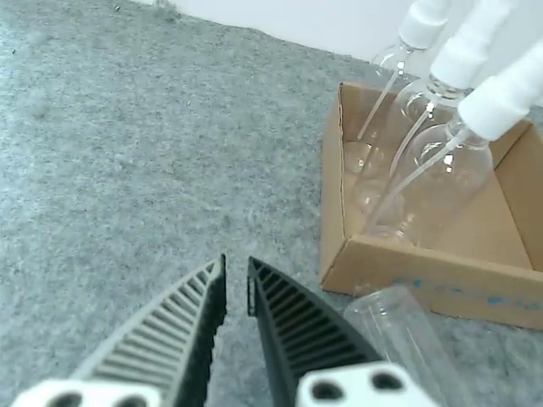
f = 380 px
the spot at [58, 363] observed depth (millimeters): 207
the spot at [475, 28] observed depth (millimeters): 206
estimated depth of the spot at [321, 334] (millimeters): 97
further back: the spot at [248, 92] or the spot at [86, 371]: spot at [248, 92]
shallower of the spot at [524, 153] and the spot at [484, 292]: spot at [484, 292]
